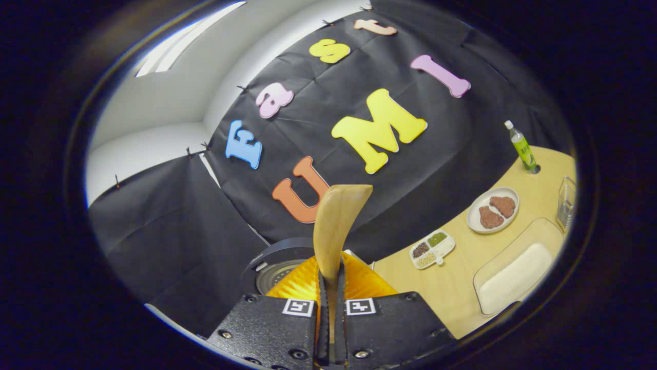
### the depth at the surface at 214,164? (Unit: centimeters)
about 90.9 cm

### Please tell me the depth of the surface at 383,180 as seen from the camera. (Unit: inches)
about 26.2 in

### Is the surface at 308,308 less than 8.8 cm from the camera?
yes

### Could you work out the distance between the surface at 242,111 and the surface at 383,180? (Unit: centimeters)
about 95.5 cm

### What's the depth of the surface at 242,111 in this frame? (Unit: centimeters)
about 84.1 cm

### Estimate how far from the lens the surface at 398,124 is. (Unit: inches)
about 23.9 in

